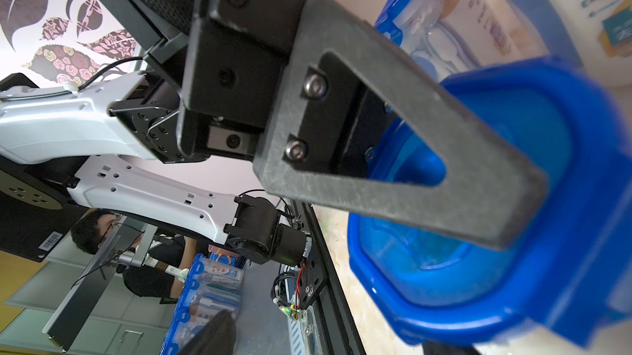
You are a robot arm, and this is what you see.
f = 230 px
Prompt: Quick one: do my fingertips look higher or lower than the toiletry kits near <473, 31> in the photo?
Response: Lower

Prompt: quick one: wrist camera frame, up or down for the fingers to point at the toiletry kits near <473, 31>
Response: Up

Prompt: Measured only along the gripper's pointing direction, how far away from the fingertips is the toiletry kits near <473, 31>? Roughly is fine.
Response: 17 centimetres

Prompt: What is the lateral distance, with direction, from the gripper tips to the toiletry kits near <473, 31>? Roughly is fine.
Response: Right: 12 centimetres

